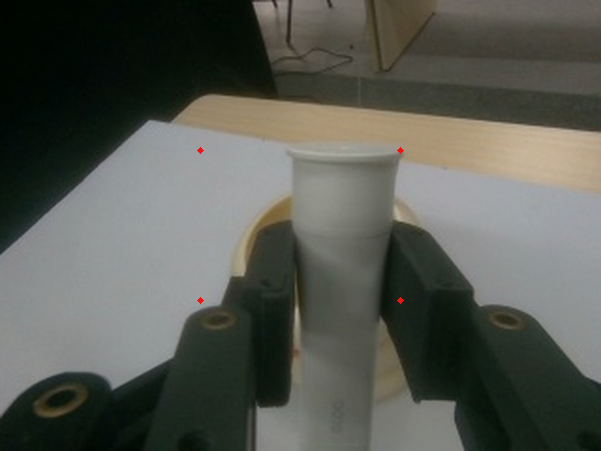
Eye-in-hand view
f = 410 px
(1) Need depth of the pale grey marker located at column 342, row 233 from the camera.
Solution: 3.0 inches
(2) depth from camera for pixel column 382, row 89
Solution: 67.4 inches
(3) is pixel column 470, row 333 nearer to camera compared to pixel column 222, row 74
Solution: yes
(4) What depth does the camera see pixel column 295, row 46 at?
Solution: 86.0 inches
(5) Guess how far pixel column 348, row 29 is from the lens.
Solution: 85.0 inches
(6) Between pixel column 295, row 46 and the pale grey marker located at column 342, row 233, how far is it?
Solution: 91.2 inches
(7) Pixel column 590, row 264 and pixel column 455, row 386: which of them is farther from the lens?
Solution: pixel column 590, row 264
